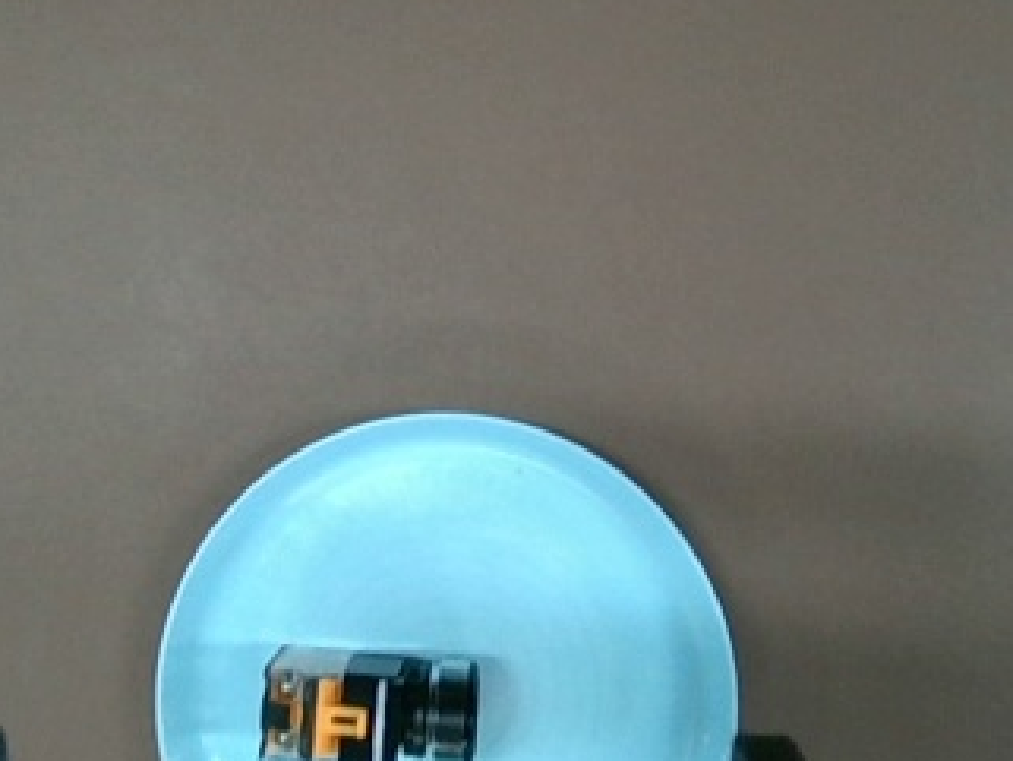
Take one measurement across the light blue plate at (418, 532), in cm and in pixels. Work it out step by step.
Actual span: about 18.9 cm
Opposite edges: (156, 705), (736, 705)
Span in pixels = 736 - 156 = 580 px
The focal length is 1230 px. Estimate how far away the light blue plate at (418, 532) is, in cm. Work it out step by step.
Depth = focal length * actual span / span in pixels = 1230 * 18.9 / 580 = 40.1 cm
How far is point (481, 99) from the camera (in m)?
0.415
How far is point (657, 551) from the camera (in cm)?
39.5
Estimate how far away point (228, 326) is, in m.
0.417
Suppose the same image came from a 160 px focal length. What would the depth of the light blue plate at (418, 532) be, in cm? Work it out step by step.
Depth = focal length * actual span / span in pixels = 160 * 18.9 / 580 = 5.2 cm
